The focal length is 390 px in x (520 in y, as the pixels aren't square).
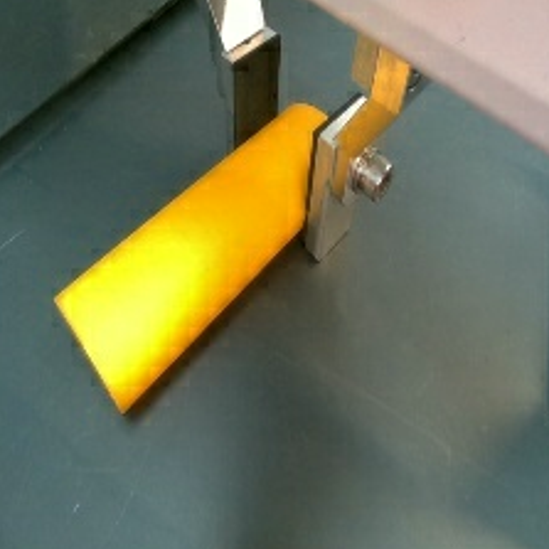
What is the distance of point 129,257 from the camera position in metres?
0.116

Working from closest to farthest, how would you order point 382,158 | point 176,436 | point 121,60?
point 176,436 < point 382,158 < point 121,60

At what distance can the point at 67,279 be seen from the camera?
0.130 m

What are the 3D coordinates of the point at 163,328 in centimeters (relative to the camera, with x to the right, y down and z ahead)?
(-3.3, 1.2, 11.4)

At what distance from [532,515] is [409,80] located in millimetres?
93

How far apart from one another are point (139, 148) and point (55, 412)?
0.088 meters

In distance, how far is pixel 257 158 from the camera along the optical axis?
140 millimetres

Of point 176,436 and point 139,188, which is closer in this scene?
point 176,436

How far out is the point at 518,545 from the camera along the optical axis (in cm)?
10.1

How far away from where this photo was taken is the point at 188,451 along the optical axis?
0.348 feet

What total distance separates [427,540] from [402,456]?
0.054 ft

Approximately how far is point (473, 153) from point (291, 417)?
0.125 m

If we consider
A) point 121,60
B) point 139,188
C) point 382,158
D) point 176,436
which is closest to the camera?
point 176,436

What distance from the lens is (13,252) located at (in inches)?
5.25

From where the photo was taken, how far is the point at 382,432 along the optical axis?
0.113m

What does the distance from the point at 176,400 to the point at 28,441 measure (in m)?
0.041

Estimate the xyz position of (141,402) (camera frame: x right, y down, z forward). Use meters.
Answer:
(-0.039, 0.028, 0.112)

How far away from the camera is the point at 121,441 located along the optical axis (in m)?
0.106

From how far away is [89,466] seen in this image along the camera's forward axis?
0.103 m

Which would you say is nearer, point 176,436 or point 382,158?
point 176,436

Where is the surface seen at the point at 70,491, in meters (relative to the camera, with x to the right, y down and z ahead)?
(-0.054, 0.043, 0.100)
